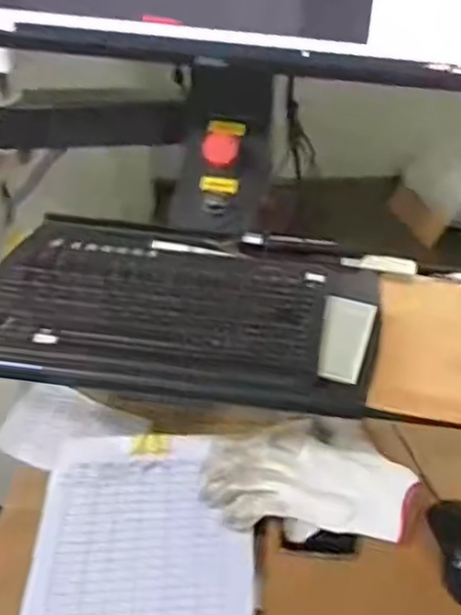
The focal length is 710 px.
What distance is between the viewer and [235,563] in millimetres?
720

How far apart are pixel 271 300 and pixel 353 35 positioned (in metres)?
0.270

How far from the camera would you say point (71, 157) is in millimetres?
983

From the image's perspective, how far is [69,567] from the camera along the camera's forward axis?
721mm

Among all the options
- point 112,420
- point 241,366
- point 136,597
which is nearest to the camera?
point 241,366

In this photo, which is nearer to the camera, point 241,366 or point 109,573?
point 241,366

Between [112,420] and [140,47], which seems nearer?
[140,47]

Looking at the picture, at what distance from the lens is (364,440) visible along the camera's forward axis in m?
0.786

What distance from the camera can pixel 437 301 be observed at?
2.284 feet

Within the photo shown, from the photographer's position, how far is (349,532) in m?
0.716

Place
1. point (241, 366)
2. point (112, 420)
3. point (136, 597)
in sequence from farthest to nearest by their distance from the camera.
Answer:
point (112, 420), point (136, 597), point (241, 366)

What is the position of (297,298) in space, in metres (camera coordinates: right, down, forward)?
(0.066, -0.009, 0.688)

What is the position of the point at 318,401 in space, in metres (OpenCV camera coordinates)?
(0.078, 0.082, 0.622)

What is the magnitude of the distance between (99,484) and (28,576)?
11.1 centimetres

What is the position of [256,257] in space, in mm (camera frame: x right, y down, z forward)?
(28, -53, 745)

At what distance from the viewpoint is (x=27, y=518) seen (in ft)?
2.488

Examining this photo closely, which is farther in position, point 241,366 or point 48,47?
point 48,47

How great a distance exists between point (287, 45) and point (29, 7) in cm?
25.7

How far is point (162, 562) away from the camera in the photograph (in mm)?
730

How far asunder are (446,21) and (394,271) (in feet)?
0.855

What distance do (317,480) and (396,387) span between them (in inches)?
6.25

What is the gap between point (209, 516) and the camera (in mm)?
764

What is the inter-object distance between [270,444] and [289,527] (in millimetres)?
87
